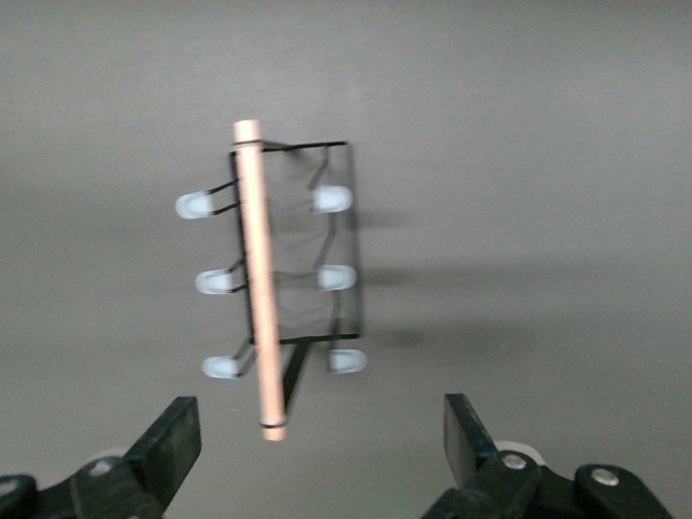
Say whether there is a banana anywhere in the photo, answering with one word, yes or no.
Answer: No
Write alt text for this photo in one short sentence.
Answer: A black wire rack with pale rounded tips and a wooden rod lies on a plain grey surface, with dark gripper fingers below.
Judge whether the holder at pixel (258,281) lies more than 0.1m away from the camera. Write 1 for yes and 0 for no.
Answer: 1
How much extra depth does pixel (583,403) have over pixel (271,23)? Answer in m.
Answer: approximately 0.075m
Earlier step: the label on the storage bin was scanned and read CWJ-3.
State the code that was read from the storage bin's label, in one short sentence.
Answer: The storage bin's label read CWJ-3.
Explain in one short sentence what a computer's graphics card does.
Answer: A graphics card processes and renders the images shown on a computer's screen.
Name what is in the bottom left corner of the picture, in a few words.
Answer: A black gripper finger
